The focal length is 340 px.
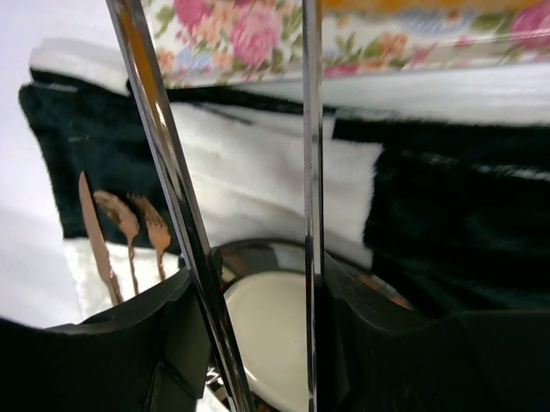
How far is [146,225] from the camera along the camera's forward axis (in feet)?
0.958

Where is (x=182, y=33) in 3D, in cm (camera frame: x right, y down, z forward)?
(-6.2, -11.6, 22.2)

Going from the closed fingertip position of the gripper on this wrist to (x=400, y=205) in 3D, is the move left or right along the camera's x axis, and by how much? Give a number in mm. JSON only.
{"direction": "right", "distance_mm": 72}

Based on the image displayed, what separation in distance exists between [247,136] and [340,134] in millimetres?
57

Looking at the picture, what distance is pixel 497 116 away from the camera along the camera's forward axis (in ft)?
0.546

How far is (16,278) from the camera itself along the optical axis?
0.460 m

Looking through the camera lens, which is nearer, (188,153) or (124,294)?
(188,153)

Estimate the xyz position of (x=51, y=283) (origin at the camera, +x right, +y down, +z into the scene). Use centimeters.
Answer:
(-28.3, 9.5, 42.3)

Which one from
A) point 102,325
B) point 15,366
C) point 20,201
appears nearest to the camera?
point 15,366

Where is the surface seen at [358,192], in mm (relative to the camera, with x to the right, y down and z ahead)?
(46, -9, 189)

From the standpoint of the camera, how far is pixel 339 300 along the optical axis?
0.083m

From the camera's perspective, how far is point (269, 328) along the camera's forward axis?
27.8 centimetres

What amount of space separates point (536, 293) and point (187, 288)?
7.18 inches

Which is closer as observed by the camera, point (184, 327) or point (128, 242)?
point (184, 327)

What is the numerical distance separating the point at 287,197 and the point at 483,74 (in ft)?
0.399

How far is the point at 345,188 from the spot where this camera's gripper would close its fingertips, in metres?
0.068

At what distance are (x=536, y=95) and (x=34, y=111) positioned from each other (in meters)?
0.334

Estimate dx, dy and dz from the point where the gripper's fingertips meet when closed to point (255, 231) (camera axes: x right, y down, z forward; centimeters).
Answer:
(-1.0, -0.3, 9.0)

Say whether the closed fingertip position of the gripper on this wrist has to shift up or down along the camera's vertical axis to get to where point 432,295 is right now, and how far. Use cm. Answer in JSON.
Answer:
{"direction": "down", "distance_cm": 3.3}

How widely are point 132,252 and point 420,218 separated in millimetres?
254

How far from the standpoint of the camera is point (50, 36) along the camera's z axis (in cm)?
26.9

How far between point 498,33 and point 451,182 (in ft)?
0.235

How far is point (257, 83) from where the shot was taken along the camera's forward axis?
21.5 cm

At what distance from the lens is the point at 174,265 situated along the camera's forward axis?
29.8cm

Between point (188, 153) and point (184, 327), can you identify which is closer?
point (184, 327)

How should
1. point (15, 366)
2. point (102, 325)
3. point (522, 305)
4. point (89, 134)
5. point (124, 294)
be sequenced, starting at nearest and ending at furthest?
point (15, 366), point (102, 325), point (522, 305), point (89, 134), point (124, 294)

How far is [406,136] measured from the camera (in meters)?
0.182
